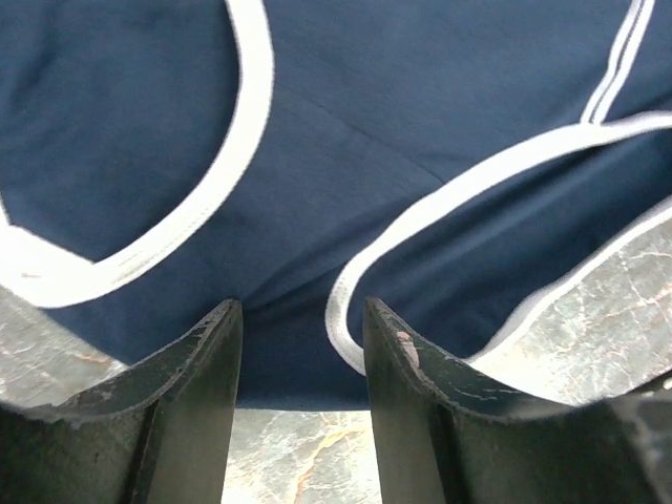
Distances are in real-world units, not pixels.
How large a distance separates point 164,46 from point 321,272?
8.5 centimetres

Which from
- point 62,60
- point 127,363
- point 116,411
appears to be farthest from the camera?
point 127,363

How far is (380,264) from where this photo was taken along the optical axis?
0.16 metres

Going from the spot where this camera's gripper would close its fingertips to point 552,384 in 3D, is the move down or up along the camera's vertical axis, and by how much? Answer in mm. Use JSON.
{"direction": "down", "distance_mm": 39}

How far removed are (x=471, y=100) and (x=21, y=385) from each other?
176mm

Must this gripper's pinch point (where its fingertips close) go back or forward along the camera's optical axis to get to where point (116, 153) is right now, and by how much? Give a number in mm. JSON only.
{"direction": "back", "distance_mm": 19}

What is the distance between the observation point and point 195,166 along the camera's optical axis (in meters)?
0.14

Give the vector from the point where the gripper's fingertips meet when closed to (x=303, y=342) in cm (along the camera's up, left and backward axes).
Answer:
(-1.3, 0.0, -1.2)

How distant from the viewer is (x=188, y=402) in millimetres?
81

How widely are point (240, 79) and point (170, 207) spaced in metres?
0.04

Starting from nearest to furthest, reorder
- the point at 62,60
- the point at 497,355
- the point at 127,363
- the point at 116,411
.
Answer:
the point at 116,411 < the point at 62,60 < the point at 127,363 < the point at 497,355

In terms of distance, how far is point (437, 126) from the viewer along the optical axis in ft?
0.53

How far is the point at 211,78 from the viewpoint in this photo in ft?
0.44

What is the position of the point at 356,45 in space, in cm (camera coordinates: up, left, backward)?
(6.6, -0.6, -14.6)

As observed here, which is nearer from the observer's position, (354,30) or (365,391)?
(354,30)

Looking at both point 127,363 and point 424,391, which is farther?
point 127,363

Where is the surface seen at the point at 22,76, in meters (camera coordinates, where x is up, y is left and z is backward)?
(0.048, 0.086, -0.118)

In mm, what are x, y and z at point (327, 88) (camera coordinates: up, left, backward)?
(52, 3, -146)

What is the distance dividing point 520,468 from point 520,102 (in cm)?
15.2

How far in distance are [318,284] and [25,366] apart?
0.315ft

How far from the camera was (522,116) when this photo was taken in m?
0.17

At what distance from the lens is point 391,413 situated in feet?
0.33

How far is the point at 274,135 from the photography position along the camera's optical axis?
0.469ft

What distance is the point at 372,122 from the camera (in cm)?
15.3

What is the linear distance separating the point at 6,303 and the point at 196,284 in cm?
5.6

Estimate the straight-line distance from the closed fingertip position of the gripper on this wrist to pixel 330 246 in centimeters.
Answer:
2.4

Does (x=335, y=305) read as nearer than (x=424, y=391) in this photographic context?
No
